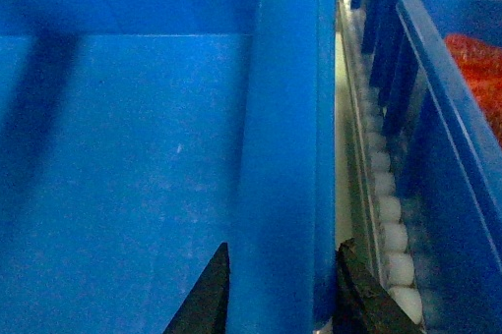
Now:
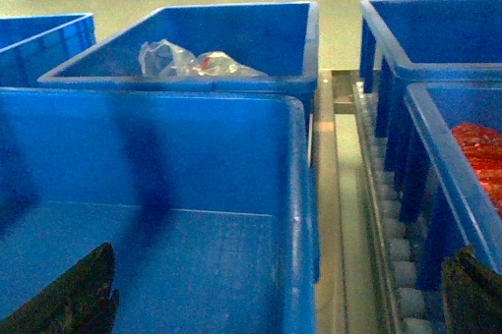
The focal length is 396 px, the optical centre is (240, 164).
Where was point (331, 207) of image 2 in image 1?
hidden
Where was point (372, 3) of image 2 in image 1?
out of view
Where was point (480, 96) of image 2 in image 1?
[473, 6]
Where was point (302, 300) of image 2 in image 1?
moved
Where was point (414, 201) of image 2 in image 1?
[398, 115]
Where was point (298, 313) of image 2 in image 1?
moved
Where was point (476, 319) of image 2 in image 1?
on the gripper
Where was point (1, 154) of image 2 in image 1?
out of view
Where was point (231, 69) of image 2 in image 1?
out of view
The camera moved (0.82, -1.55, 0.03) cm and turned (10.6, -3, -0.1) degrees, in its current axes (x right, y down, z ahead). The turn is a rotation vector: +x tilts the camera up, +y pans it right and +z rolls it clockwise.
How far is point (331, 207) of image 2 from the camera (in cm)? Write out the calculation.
Match in image 1: hidden, so can't triangulate
Depth ≈ 49.3 cm
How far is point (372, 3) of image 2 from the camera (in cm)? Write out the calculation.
Match in image 1: out of view, so can't triangulate
Depth ≈ 78.8 cm
